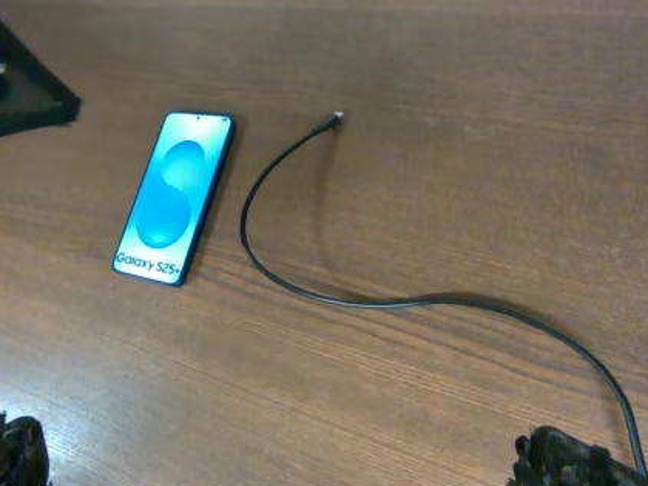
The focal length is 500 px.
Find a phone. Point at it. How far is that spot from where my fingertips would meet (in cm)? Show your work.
Where the fingertips would meet: pixel (289, 447), depth: about 9.5 cm
Phone: pixel (156, 250), depth: about 43.1 cm
Forward = object depth - fingertip depth = 43.1 - 9.5 = 33.6 cm
Right of the fingertips: about -11.5 cm
Down from the fingertips: about -4.6 cm
Distance = sqrt(forward^2 + right^2 + down^2) = sqrt(33.6^2 + (-11.5)^2 + (-4.6)^2) = 35.8 cm
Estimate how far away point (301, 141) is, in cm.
41.9
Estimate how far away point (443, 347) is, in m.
0.341
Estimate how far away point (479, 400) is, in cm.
32.4
